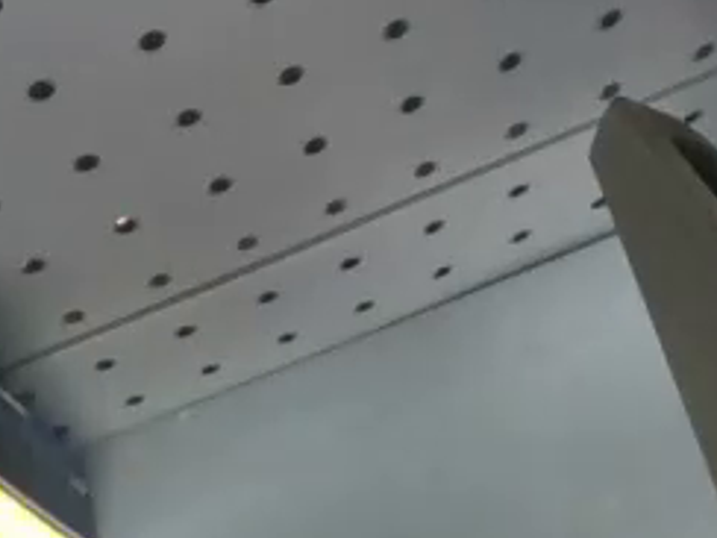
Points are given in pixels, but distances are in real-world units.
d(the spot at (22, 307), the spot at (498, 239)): 14.2 cm
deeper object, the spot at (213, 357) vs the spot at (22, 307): The spot at (213, 357)
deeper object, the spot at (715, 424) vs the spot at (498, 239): The spot at (498, 239)
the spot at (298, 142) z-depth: 23.6 cm
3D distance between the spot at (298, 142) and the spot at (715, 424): 14.2 cm
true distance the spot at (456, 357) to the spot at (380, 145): 8.7 cm
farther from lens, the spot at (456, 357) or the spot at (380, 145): The spot at (456, 357)
